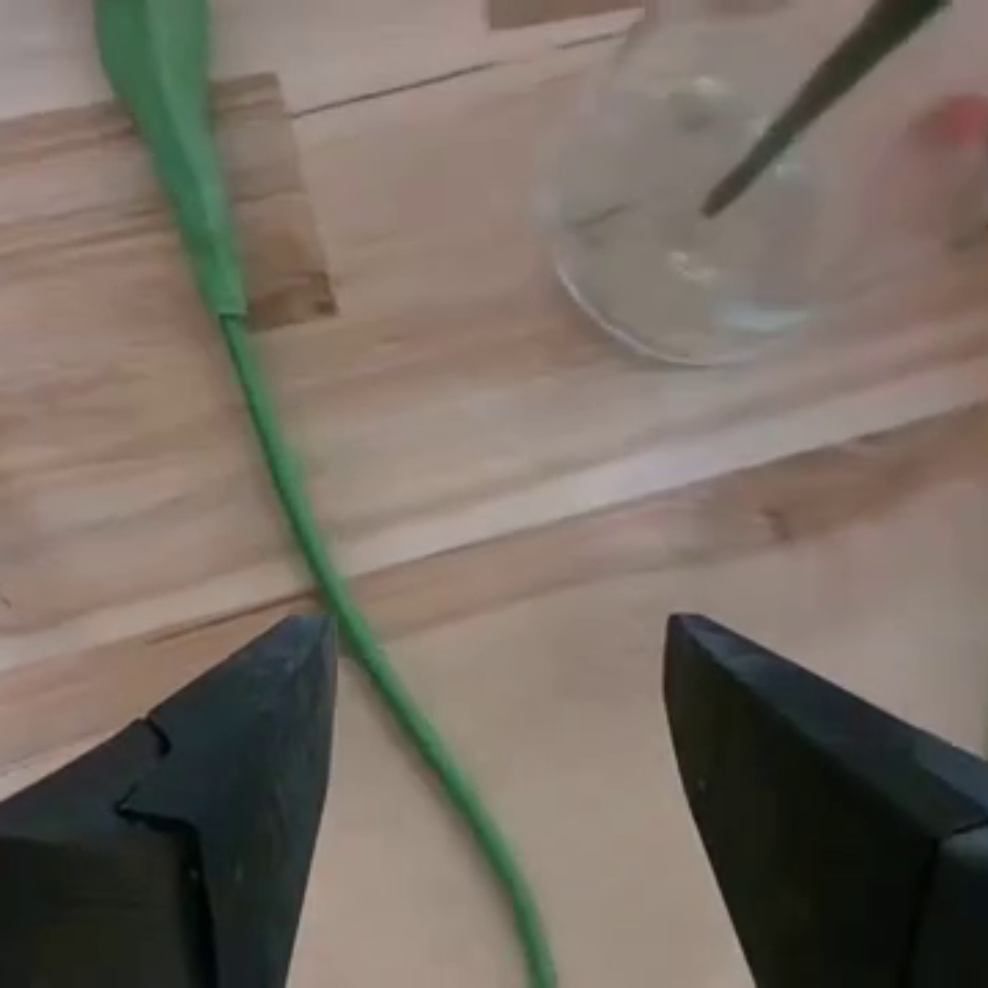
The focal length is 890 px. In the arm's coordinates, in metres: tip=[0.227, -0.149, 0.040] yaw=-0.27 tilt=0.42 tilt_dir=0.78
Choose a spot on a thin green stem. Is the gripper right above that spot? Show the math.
Thin green stem: at (333, 588)
Where the gripper would land: (433, 613)
Error right in the picture: about -0.018 m
Error up in the picture: about 0.004 m
Picture right, in the arm's axes = (cos(yaw), sin(yaw)) = (cos(-0.27), sin(-0.27)) = (0.964, -0.267)
Picture up, in the arm's axes = (-sin(yaw), cos(yaw)) = (0.267, 0.964)
Move = error right * picture right + error up * picture up = -0.018 * (0.964, -0.267) + 0.004 * (0.267, 0.964) = (-0.016, 0.009) m
Goal = tip + move = (0.227, -0.149) + (-0.016, 0.009) = (0.211, -0.140) m
Length of the move = sqrt((-0.016)^2 + 0.009^2) = 0.018 m
Lined up (within 0.02 m)? 0.018 < 0.02, so yes
